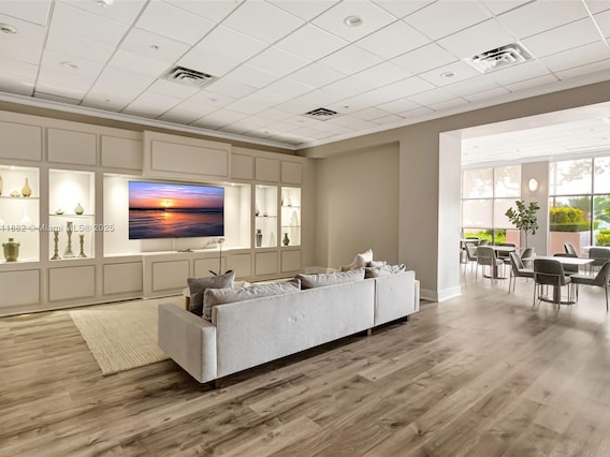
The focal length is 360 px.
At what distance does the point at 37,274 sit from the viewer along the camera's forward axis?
5.57 metres

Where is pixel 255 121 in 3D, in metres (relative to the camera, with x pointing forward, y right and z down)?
(6.91, -0.94, -2.03)

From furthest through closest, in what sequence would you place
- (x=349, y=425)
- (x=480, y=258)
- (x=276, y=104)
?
(x=480, y=258) > (x=276, y=104) > (x=349, y=425)

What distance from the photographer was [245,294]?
10.9 feet

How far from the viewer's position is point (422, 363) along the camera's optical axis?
11.8 ft

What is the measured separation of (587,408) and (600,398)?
26 cm

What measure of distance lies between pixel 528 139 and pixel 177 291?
27.5ft

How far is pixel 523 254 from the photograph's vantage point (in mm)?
7800

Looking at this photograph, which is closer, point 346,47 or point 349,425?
point 349,425

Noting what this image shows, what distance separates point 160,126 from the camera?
6994mm

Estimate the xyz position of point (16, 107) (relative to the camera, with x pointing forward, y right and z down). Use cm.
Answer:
(566, -435, -183)

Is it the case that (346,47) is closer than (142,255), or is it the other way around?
(346,47)

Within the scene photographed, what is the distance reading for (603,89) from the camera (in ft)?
14.3

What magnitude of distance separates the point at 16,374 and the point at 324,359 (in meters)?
2.86

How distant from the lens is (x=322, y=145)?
8.47 m

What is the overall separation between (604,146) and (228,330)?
1047 cm

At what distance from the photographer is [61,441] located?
7.94 ft

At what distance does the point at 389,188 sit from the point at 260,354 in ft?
16.8

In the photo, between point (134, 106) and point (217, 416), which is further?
point (134, 106)

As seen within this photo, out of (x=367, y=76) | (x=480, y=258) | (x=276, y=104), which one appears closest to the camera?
(x=367, y=76)

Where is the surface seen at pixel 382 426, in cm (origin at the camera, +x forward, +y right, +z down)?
(252, 55, 139)

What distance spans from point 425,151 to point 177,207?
4771mm

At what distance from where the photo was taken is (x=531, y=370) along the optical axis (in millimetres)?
3366
